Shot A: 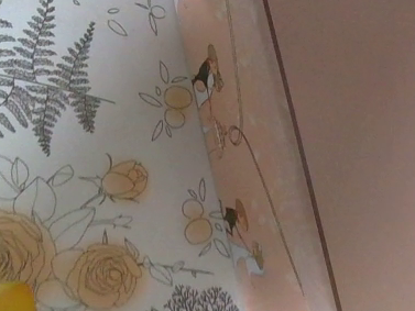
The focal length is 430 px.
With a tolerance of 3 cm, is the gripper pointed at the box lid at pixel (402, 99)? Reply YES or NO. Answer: NO.
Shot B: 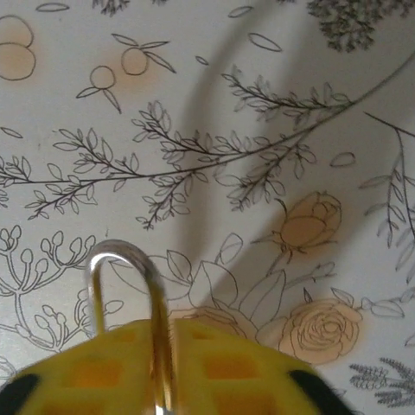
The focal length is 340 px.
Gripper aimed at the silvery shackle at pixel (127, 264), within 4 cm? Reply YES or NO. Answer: YES.
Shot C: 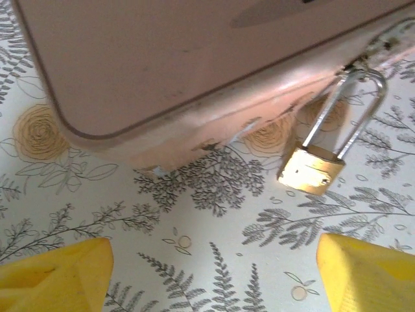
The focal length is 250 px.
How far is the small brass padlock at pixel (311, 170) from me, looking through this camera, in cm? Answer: 14.2
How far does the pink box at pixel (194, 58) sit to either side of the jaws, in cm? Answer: 0.7 to the left
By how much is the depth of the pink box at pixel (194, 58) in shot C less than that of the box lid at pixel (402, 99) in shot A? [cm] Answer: 5.0
